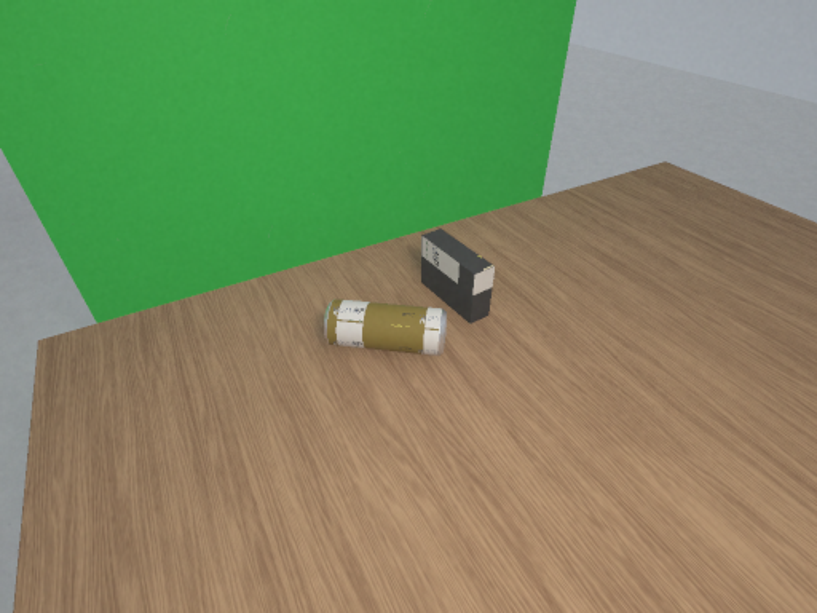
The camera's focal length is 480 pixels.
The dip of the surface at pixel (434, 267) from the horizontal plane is 90 degrees.
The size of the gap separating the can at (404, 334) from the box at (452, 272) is 38 millimetres.
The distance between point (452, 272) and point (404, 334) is 111 millimetres.
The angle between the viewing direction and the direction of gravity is 51 degrees.
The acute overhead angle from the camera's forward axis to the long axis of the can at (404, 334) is 81 degrees.
